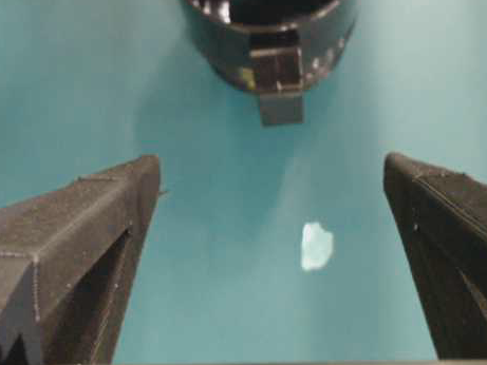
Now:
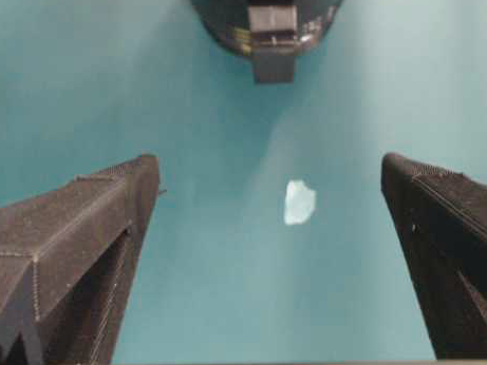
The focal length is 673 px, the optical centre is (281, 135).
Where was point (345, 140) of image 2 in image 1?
[362, 176]
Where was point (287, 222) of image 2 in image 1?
[305, 266]
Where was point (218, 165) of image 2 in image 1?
[230, 209]
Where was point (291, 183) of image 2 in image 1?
[307, 225]
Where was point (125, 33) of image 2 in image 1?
[128, 74]
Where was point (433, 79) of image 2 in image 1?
[452, 106]
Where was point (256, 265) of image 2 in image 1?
[274, 314]
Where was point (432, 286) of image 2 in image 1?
on the gripper
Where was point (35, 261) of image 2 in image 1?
on the gripper
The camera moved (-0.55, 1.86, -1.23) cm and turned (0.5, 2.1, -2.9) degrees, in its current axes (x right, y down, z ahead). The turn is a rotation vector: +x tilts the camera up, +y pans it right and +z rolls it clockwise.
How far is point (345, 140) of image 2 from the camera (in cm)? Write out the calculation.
In image 1: (362, 176)
Lens distortion: small
With the camera's turn undone = (362, 176) rotated by (-0.5, -2.1, 2.9) degrees = (335, 185)
Shift in y = 185 - 140 = 45 px
Pixels from centre = 185 - 135 = 50 px
Depth = (focal length · move down - pixels from centre · move ahead) / shift = (673 · 1.86 - 50 · (-1.23)) / 45 = (1251.78 - (-61.5)) / 45 = 1313.28 / 45 = 29.2 cm
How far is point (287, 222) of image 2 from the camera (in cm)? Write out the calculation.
In image 1: (305, 266)
Lens distortion: small
With the camera's turn undone = (305, 266) rotated by (-0.5, -2.1, 2.9) degrees = (274, 272)
Shift in y = 272 - 222 = 50 px
Pixels from centre = 272 - 135 = 137 px
Depth = (focal length · move down - pixels from centre · move ahead) / shift = (673 · 1.86 - 137 · (-1.23)) / 50 = (1251.78 - (-168.51)) / 50 = 1420.29 / 50 = 28.4 cm
